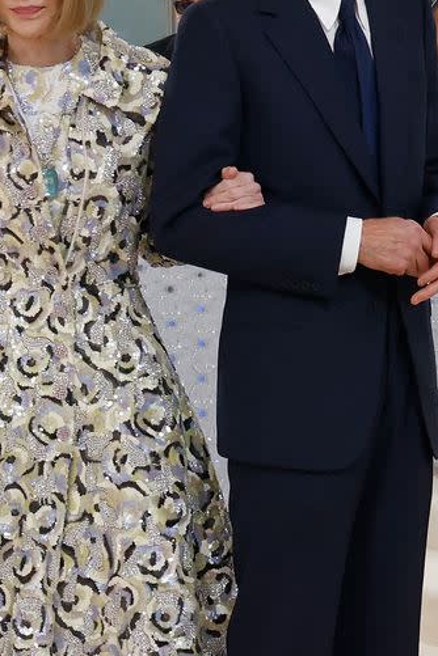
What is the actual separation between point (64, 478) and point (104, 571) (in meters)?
0.14

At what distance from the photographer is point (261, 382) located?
2.30 m

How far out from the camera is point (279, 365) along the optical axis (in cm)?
229

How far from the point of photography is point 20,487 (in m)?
2.37

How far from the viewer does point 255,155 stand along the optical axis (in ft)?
7.69

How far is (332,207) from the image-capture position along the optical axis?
2323 millimetres

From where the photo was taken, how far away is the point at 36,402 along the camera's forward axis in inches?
94.1

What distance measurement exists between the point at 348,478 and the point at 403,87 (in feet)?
1.76

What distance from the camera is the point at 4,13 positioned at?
7.94 feet

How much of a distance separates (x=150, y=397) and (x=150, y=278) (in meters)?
2.44

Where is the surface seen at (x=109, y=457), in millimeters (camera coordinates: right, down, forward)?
(-149, 177, 2384)

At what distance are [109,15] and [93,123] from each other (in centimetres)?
509

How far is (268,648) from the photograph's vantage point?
90.7 inches

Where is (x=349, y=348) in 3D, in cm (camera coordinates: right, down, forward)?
(17, 3, 230)

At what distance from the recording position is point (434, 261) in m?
2.32

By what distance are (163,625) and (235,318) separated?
42 centimetres

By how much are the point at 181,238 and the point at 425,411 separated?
0.40 meters

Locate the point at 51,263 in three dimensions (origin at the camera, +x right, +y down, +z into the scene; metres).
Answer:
(-0.23, -0.09, 2.44)
